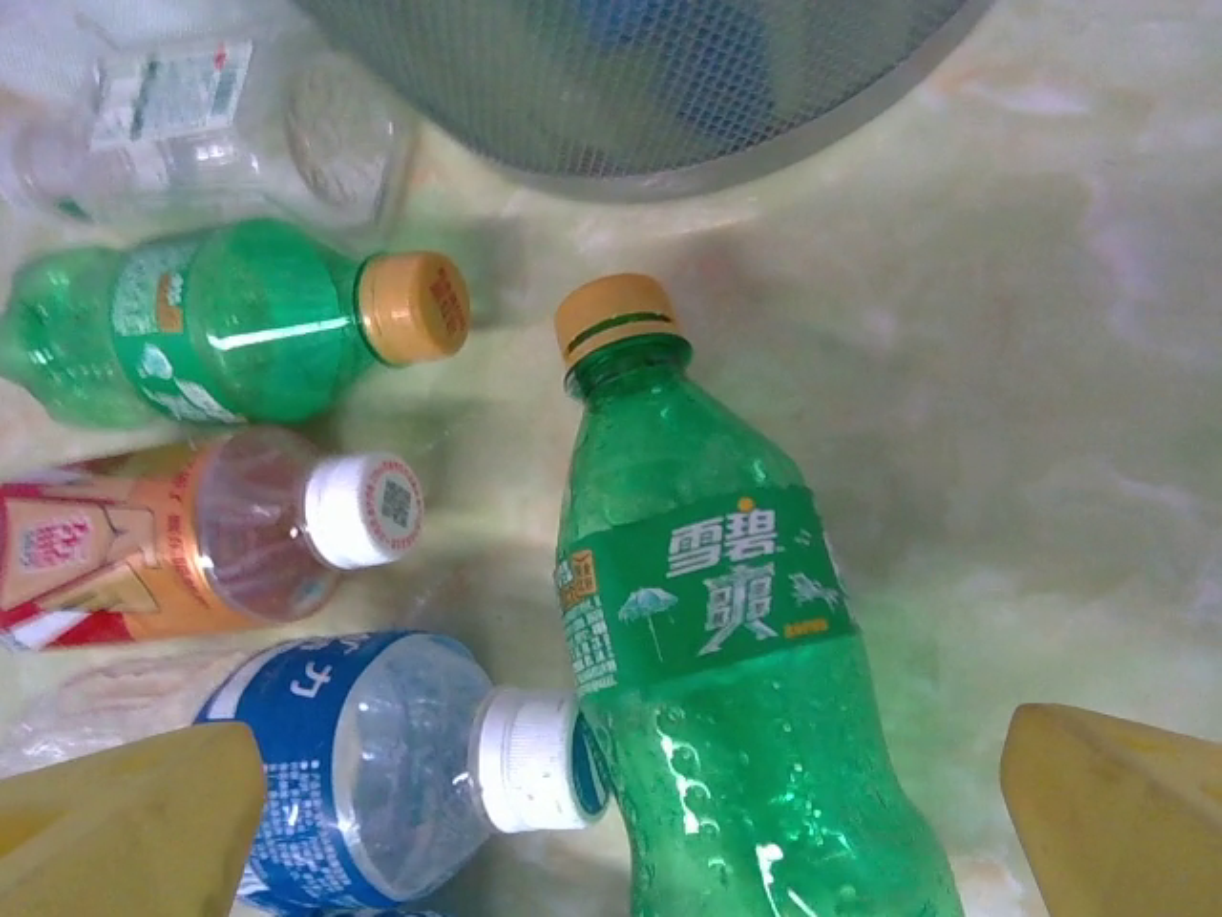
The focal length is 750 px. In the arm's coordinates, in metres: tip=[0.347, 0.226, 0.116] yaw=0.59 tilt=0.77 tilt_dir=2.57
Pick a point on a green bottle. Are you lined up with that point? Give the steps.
Green bottle: pixel (736, 669)
Spot straight below the gripper: (718, 721)
Error right in the picture ≈ 0.003 m
Error up in the picture ≈ 0.009 m
Picture right, in the arm's axes = (cos(yaw), sin(yaw)) = (cos(0.59), sin(0.59)) = (0.831, 0.556)
Picture up, in the arm's axes = (-sin(yaw), cos(yaw)) = (-0.556, 0.831)
Move = error right × picture right + error up × picture up = 0.003 × (0.831, 0.556) + 0.009 × (-0.556, 0.831) = (-0.003, 0.009) m
Target = tip + move = (0.347, 0.226) + (-0.003, 0.009) = (0.344, 0.235) m
Length of the move = √((-0.003)² + 0.009²) = 0.009 m
Lined up (within 0.02 m)? 0.009 < 0.02, so yes
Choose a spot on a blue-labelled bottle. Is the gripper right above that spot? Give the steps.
Blue-labelled bottle: pixel (363, 767)
Spot straight below the gripper: (718, 721)
Error right in the picture ≈ -0.081 m
Error up in the picture ≈ -0.011 m
Picture right, in the arm's axes = (cos(yaw), sin(yaw)) = (cos(0.59), sin(0.59)) = (0.831, 0.556)
Picture up, in the arm's axes = (-sin(yaw), cos(yaw)) = (-0.556, 0.831)
Move = error right × picture right + error up × picture up = -0.081 × (0.831, 0.556) + (-0.011) × (-0.556, 0.831) = (-0.061, -0.054) m
Target = tip + move = (0.347, 0.226) + (-0.061, -0.054) = (0.286, 0.172) m
Length of the move = √((-0.061)² + (-0.054)²) = 0.081 m
Lined up (within 0.02 m)? 0.081 ≥ 0.02, so no
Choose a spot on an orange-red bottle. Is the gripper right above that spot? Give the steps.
Orange-red bottle: pixel (172, 556)
Spot straight below the gripper: (718, 721)
Error right in the picture ≈ -0.142 m
Error up in the picture ≈ 0.038 m
Picture right, in the arm's axes = (cos(yaw), sin(yaw)) = (cos(0.59), sin(0.59)) = (0.831, 0.556)
Picture up, in the arm's axes = (-sin(yaw), cos(yaw)) = (-0.556, 0.831)
Move = error right × picture right + error up × picture up = -0.142 × (0.831, 0.556) + 0.038 × (-0.556, 0.831) = (-0.139, -0.047) m
Target = tip + move = (0.347, 0.226) + (-0.139, -0.047) = (0.208, 0.179) m
Length of the move = √((-0.139)² + (-0.047)²) = 0.147 m
Lined up (within 0.02 m)? 0.147 ≥ 0.02, so no
